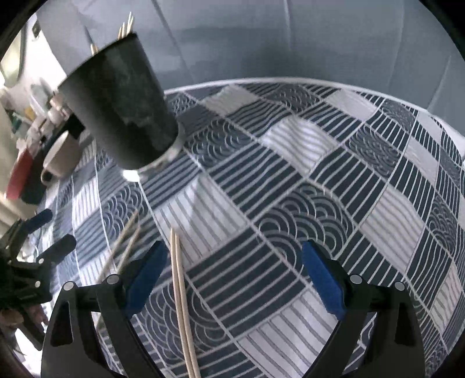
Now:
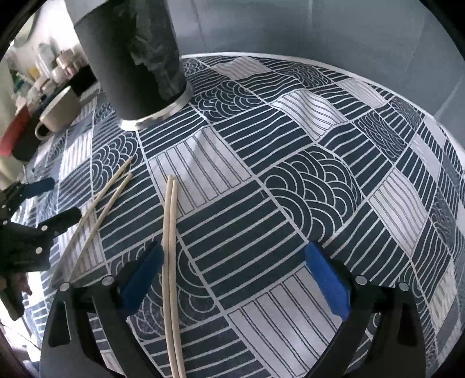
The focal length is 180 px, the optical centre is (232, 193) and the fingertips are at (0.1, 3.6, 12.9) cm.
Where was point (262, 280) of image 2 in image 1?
[263, 312]
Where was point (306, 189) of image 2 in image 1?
[298, 229]
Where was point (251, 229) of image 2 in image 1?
[250, 271]
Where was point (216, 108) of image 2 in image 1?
[209, 152]
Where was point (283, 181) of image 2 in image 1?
[276, 224]
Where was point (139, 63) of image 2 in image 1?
[128, 122]
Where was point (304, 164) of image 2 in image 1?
[295, 204]
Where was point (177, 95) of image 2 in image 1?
[170, 143]
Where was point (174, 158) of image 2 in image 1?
[176, 210]
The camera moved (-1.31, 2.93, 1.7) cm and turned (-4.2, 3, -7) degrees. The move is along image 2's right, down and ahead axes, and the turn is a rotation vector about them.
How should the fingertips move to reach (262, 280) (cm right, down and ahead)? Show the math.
Same point in image 1: (263, 312)
Lens distortion: significant, but it mostly cancels in the depth
Without the rotation = (263, 312) rotated by (4.2, -3, 7) degrees = (239, 295)
Shift in x = 239 − 262 = -23 px
Pixels from centre = 239 − 232 = 7 px
Depth = (focal length × move right − pixels from centre × move ahead) / shift = (180 × (-1.31) − 7 × 1.7) / (-23) = (-235.8 − 11.9) / (-23) = -247.7 / (-23) = 10.8 cm
Right of the camera ≈ 2.0 cm
Down from the camera ≈ 5.7 cm
Offset = (right, down, depth) − fingertips = (2.0, 5.7, 10.8) − (0.1, 3.6, 12.9) = (1.9, 2.1, -2.1) cm
If I closed now, would that point be between the fingertips? maybe
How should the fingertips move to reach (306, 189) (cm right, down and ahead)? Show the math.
Same point in image 1: (298, 229)
Lens distortion: too large to triangulate
Depth ≈ 13.5 cm
Right of the camera ≈ 5.9 cm
Down from the camera ≈ -0.4 cm
Offset = (right, down, depth) − fingertips = (5.9, -0.4, 13.5) − (0.1, 3.6, 12.9) = (5.8, -4.0, 0.6) cm
If I closed now, would that point be between the fingertips? no
